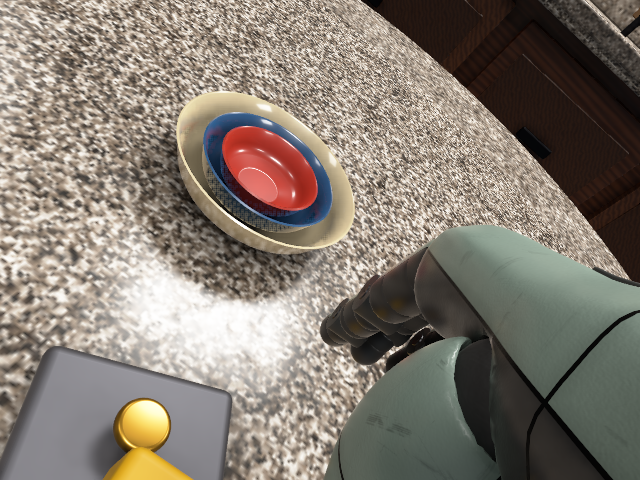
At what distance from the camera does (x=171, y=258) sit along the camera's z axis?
455 millimetres

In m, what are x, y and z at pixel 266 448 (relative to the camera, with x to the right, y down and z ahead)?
(-0.043, 0.166, 0.402)

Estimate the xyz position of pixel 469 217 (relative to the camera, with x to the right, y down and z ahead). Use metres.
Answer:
(0.250, -0.038, 0.845)

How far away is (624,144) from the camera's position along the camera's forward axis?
6.401ft

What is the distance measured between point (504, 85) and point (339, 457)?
6.924 feet

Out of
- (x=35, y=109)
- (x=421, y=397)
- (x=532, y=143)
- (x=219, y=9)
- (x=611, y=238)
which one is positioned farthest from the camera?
(x=611, y=238)

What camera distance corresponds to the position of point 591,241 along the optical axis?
3.684 ft

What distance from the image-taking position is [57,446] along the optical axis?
0.31 metres

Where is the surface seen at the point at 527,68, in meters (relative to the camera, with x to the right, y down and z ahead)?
(0.787, -0.650, 1.913)

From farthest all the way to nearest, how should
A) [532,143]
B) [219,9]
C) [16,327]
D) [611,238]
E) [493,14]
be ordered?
1. [611,238]
2. [532,143]
3. [493,14]
4. [219,9]
5. [16,327]

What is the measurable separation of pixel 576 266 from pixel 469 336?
2.4cm

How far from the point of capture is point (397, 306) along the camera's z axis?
160mm

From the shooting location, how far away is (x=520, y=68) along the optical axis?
192.1 cm

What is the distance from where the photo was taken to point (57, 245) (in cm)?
40.0

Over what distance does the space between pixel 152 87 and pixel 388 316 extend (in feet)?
1.64

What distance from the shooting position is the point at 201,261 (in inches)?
18.59

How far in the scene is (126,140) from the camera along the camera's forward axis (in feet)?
1.66

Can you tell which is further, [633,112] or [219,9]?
[633,112]

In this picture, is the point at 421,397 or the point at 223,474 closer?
the point at 421,397

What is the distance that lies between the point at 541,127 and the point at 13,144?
6.519ft

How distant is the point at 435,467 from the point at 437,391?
0.01 meters

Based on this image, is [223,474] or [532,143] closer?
[223,474]

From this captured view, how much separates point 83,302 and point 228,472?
16.8cm
